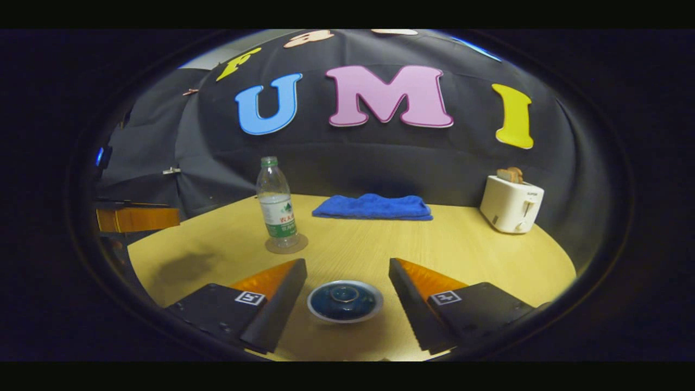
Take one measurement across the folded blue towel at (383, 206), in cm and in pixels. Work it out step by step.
Physical size: about 33.4 cm
Endpoints: (319, 205), (429, 208)
Apparent size = sqrt((429 - 319)^2 + (208 - 205)^2) = 110 px
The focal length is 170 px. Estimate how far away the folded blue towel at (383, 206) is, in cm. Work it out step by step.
Depth = focal length * physical size / apparent size = 170 * 33.4 / 110 = 51.6 cm
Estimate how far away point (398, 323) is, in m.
0.158
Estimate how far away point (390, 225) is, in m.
0.447
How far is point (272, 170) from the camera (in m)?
0.296
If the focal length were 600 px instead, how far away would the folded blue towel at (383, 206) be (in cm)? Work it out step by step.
Depth = focal length * physical size / apparent size = 600 * 33.4 / 110 = 182.2 cm
